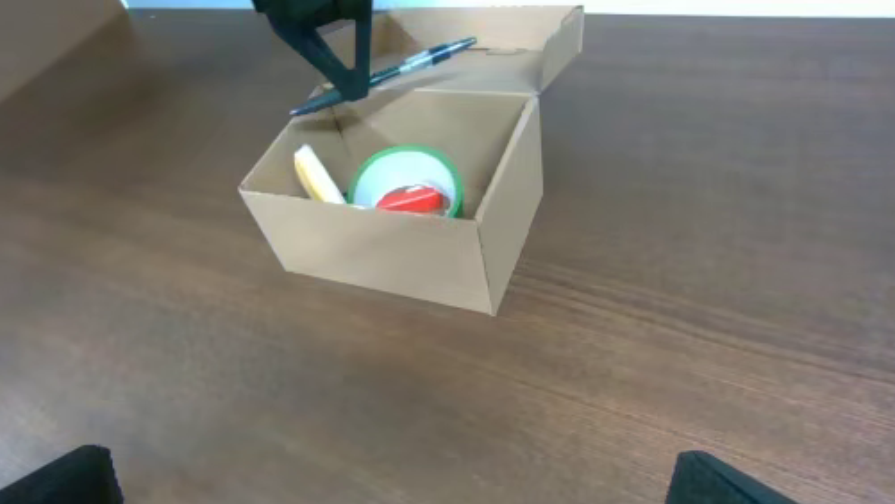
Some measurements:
The arm's lateral step to align the jaws with the tape roll is one centimetre right.
Projected onto the approach axis, the distance from the fingertips to the tape roll comes to thirty-nine centimetres.
